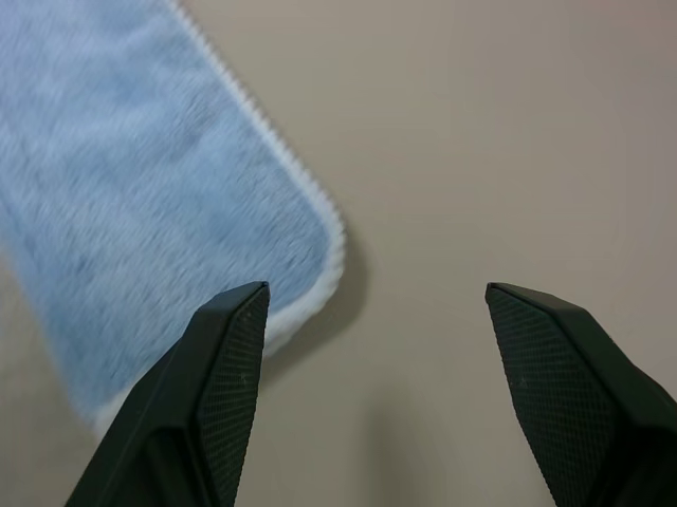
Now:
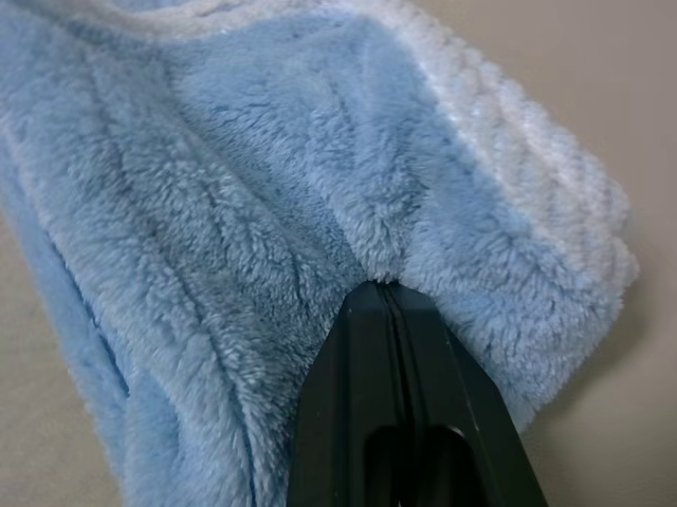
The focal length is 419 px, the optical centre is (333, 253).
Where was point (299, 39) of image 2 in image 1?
out of view
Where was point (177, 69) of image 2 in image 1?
out of view
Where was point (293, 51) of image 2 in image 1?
out of view
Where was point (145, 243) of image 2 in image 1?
out of view
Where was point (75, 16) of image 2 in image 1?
out of view
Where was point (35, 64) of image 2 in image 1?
out of view
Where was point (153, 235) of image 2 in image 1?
out of view
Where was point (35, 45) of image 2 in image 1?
out of view
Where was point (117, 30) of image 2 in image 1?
out of view
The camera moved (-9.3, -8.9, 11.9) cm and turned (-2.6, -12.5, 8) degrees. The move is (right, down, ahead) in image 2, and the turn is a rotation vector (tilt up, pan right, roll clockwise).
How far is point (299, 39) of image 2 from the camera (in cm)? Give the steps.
In image 1: out of view, so can't triangulate
Depth ≈ 10.0 cm
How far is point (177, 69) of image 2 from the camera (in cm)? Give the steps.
In image 1: out of view, so can't triangulate
Depth ≈ 9.8 cm
